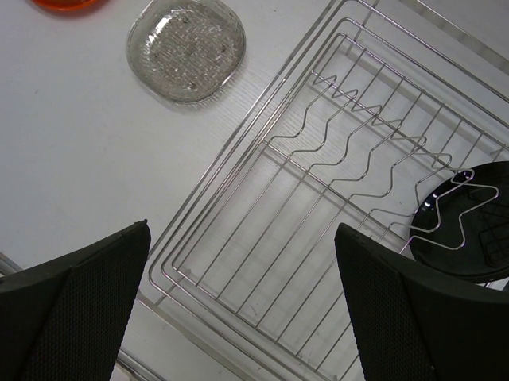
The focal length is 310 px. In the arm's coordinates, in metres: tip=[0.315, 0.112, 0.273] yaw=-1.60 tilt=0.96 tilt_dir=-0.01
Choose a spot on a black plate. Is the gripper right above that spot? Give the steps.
Black plate: at (479, 262)
Going straight down, the gripper lands at: (254, 221)
Error right in the picture ≈ 0.222 m
Error up in the picture ≈ -0.036 m
Picture right, in the arm's axes = (cos(yaw), sin(yaw)) = (cos(-1.60), sin(-1.60)) = (-0.029, -1.000)
Picture up, in the arm's axes = (-sin(yaw), cos(yaw)) = (1.000, -0.029)
Move = error right * picture right + error up * picture up = 0.222 * (-0.029, -1.000) + (-0.036) * (1.000, -0.029) = (-0.042, -0.221) m
Target = tip + move = (0.315, 0.112) + (-0.042, -0.221) = (0.273, -0.109) m
Distance to move = sqrt((-0.042)^2 + (-0.221)^2) = 0.225 m
Lined up (within 0.02 m)? 0.225 >= 0.02, so no
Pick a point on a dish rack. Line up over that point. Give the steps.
Dish rack: at (359, 126)
Going straight down, the gripper lands at: (254, 221)
Error right in the picture ≈ 0.137 m
Error up in the picture ≈ 0.126 m
Picture right, in the arm's axes = (cos(yaw), sin(yaw)) = (cos(-1.60), sin(-1.60)) = (-0.029, -1.000)
Picture up, in the arm's axes = (-sin(yaw), cos(yaw)) = (1.000, -0.029)
Move = error right * picture right + error up * picture up = 0.137 * (-0.029, -1.000) + 0.126 * (1.000, -0.029) = (0.122, -0.141) m
Target = tip + move = (0.315, 0.112) + (0.122, -0.141) = (0.437, -0.029) m
Distance to move = sqrt(0.122^2 + (-0.141)^2) = 0.186 m
Lined up before moving (within 0.02 m)? 0.186 >= 0.02, so no
